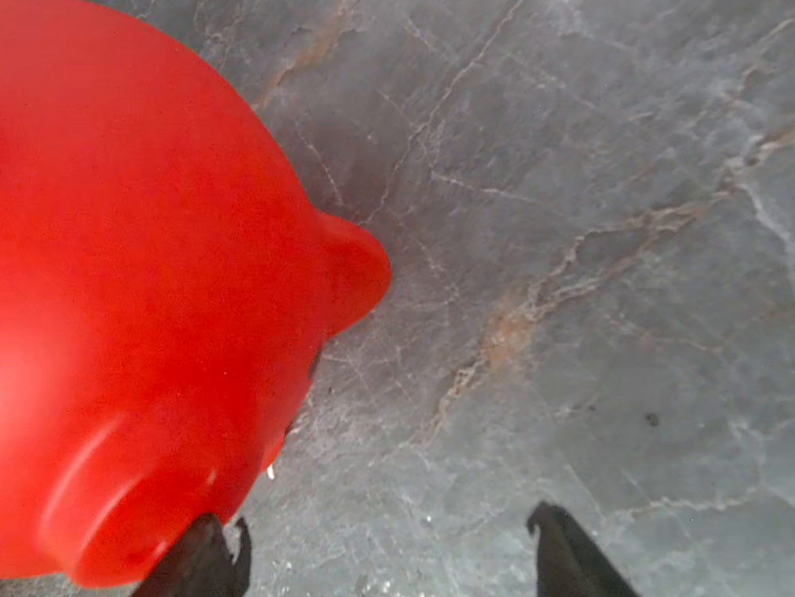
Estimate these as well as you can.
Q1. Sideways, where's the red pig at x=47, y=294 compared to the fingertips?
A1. left by 47 millimeters

